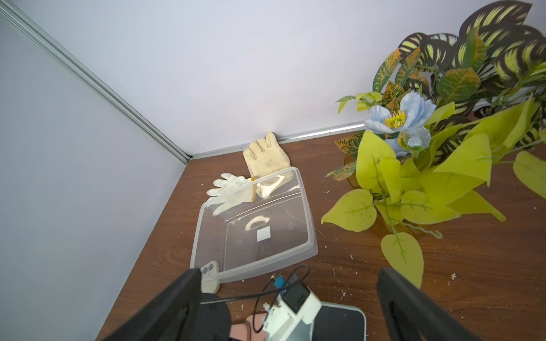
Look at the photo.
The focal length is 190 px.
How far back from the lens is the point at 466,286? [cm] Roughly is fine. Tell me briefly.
The range from the camera to the point at 466,286 is 31 cm.

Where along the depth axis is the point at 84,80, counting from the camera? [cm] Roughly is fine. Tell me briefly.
From where the picture was taken, the point at 84,80 is about 64 cm away.

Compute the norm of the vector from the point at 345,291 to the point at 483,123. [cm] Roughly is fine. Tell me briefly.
The distance from the point at 345,291 to the point at 483,123 is 32 cm.

